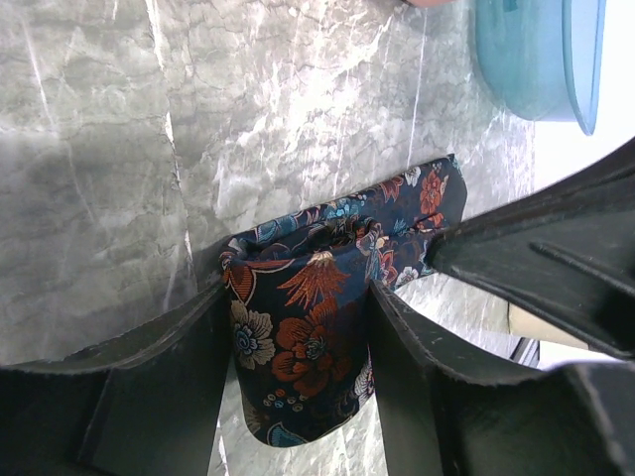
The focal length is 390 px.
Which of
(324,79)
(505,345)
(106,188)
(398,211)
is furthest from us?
(505,345)

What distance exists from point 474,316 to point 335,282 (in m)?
0.324

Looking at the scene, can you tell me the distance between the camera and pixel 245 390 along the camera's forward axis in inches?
5.34

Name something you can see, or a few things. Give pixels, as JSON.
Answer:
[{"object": "tie", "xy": [308, 347]}]

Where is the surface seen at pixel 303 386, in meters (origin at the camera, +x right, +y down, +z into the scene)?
(-0.004, 0.049, 0.130)

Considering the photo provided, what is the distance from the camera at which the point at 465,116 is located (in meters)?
0.343

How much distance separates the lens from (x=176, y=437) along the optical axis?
0.087 metres

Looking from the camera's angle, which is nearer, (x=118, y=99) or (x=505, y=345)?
(x=118, y=99)

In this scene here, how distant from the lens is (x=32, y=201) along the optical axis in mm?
102

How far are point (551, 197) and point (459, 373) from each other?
104 millimetres

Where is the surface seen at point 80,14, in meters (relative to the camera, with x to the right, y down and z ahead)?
(-0.066, -0.063, 0.108)

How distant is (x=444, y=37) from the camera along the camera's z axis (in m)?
0.298

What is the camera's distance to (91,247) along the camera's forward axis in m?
0.114

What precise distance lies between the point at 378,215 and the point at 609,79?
53.9cm

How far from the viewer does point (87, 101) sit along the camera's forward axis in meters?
0.110

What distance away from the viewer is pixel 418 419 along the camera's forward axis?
7.4 cm

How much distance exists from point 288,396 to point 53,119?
10.9 cm

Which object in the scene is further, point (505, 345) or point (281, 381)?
point (505, 345)
